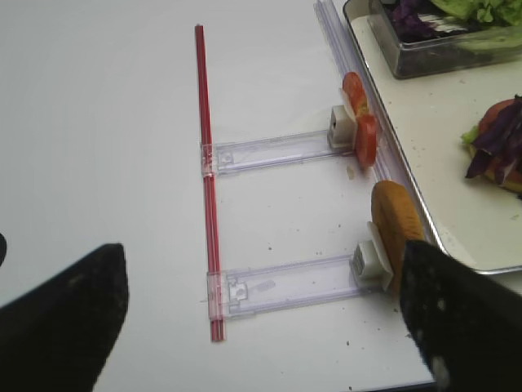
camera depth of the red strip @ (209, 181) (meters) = 0.396
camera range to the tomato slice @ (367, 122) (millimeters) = 348
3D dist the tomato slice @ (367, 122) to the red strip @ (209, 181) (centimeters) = 16.0
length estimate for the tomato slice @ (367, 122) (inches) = 1.9
